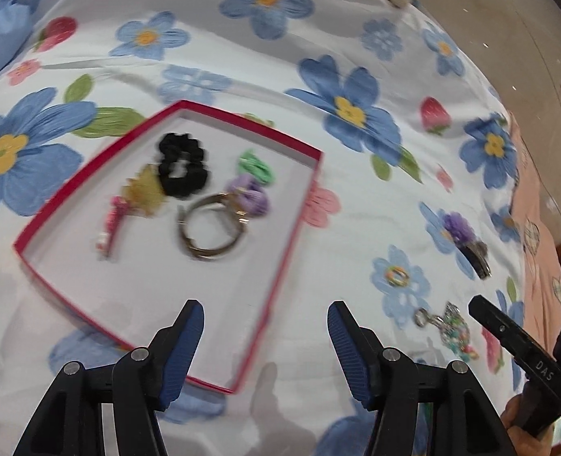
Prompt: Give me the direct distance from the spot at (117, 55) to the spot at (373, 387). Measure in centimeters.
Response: roughly 53.2 centimeters

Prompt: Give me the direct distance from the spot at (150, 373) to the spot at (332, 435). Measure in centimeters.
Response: roughly 13.9 centimeters

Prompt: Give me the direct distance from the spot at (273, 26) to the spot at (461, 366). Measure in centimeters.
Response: roughly 53.9 centimeters

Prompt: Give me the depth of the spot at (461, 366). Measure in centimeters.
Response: Looks like 6.2 centimeters.

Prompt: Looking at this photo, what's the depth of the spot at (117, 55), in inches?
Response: Around 11.6 inches.

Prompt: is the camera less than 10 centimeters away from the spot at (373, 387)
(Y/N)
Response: Y.

